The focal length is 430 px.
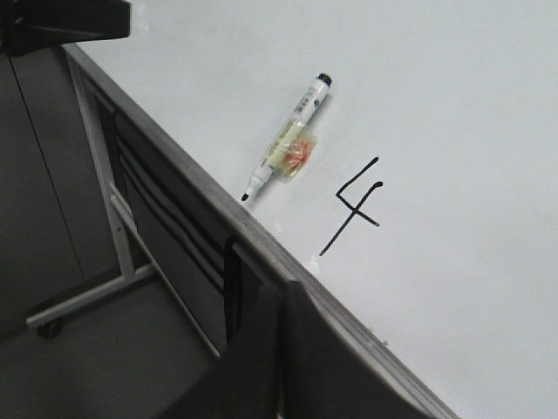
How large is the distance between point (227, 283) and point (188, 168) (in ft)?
0.64

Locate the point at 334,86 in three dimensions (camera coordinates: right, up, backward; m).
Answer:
(0.047, 0.102, -0.385)

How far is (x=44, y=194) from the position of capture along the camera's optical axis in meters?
1.02

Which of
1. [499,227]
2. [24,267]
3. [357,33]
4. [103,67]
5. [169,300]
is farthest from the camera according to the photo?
[169,300]

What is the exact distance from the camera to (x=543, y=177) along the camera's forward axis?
10.75 inches

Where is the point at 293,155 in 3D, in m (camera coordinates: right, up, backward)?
(0.010, 0.039, -0.373)

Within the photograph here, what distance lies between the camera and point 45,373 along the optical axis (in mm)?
1228

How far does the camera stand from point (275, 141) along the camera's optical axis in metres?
0.38

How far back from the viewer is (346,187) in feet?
1.14

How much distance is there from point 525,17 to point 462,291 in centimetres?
20.0

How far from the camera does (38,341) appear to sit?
129.7 cm

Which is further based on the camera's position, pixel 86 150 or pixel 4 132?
pixel 86 150

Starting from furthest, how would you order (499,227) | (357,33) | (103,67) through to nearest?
(103,67) → (357,33) → (499,227)

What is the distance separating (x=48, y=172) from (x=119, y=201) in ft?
0.55

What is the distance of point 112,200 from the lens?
1089 millimetres

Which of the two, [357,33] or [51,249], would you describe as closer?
[357,33]

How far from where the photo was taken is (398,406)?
0.06m

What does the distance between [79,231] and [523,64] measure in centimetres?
113.1

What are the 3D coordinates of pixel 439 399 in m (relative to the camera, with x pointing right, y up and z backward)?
(0.097, -0.122, -0.266)

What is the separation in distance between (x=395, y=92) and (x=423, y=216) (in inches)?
4.26

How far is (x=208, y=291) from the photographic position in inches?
26.51

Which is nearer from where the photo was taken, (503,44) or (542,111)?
(542,111)

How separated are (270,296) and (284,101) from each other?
1.088 feet
